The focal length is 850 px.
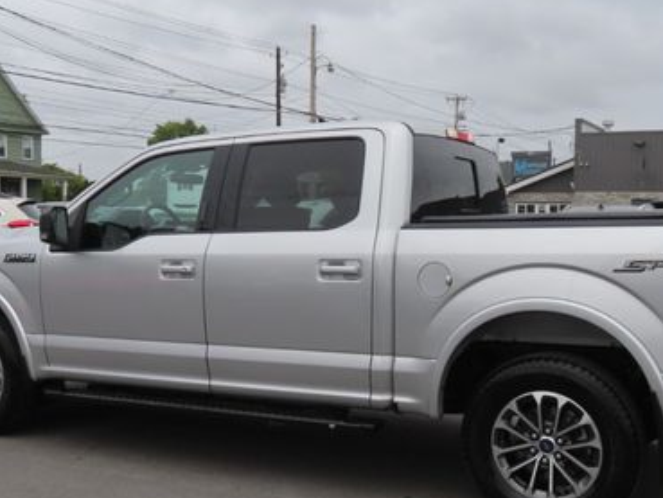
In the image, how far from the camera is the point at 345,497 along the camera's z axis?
449 centimetres

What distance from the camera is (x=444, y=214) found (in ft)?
15.6

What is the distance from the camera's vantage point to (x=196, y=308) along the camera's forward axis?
4829 mm

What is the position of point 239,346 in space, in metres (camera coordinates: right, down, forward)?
(-0.50, 0.54, 4.70)

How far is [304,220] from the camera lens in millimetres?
4618

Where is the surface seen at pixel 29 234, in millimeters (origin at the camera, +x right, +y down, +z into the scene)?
(-1998, -94, 5723)

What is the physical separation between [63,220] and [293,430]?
6.79 ft

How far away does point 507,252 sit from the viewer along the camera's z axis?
3.99 metres

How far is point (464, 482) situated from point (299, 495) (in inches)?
37.3

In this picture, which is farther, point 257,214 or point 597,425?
point 257,214

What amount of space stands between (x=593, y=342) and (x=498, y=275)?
1.76ft

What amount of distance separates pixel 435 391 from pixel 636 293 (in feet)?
3.54

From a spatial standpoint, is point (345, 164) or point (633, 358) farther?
point (345, 164)

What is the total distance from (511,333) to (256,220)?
1.60 meters

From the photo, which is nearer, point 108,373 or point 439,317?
point 439,317

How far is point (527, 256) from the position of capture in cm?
394

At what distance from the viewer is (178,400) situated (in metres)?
4.99

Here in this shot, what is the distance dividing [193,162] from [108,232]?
0.70m

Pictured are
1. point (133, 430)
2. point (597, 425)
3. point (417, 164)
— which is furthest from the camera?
point (133, 430)

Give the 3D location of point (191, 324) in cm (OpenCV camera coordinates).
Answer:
(-80, 43, 487)

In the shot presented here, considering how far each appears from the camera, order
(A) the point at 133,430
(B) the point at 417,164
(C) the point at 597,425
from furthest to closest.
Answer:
(A) the point at 133,430 > (B) the point at 417,164 > (C) the point at 597,425

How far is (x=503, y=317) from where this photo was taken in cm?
402

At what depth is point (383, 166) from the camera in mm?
4459
